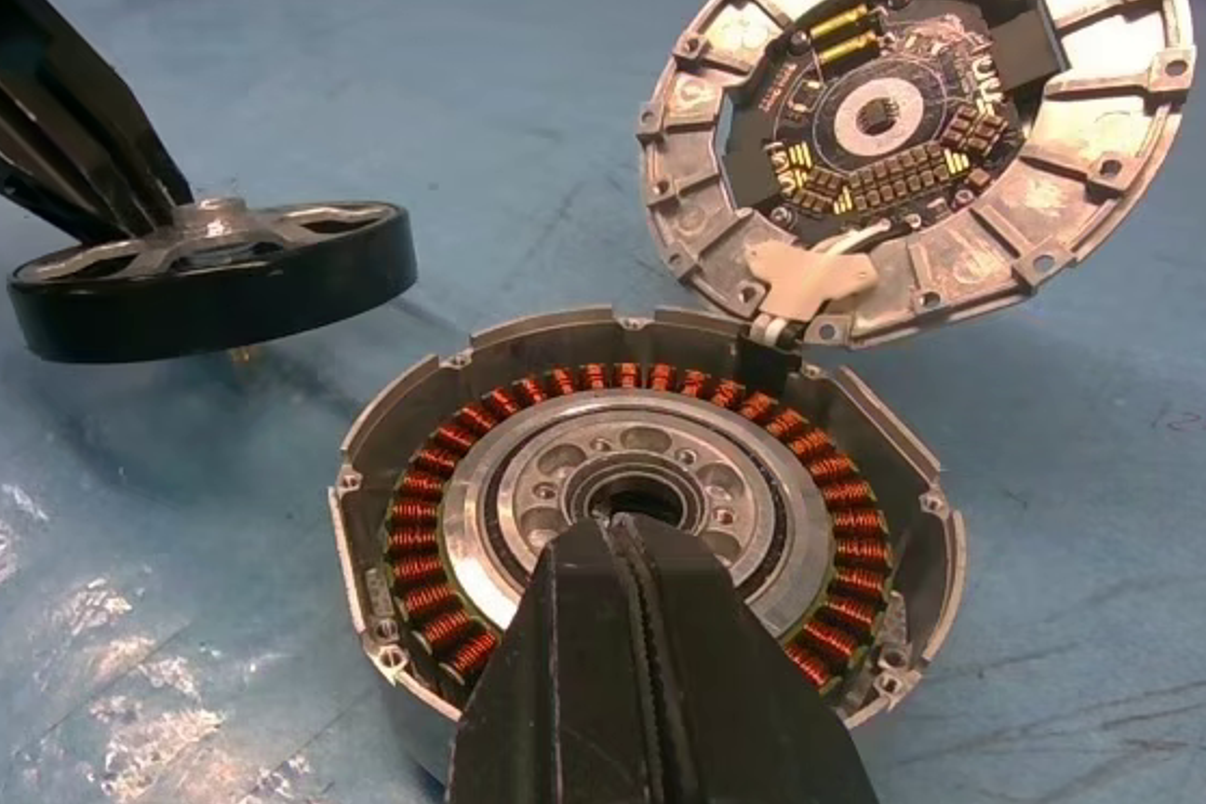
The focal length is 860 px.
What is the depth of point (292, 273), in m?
0.148
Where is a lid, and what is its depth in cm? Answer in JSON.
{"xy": [902, 126], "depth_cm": 16.0}
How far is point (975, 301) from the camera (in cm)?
14.2
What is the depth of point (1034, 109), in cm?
14.9
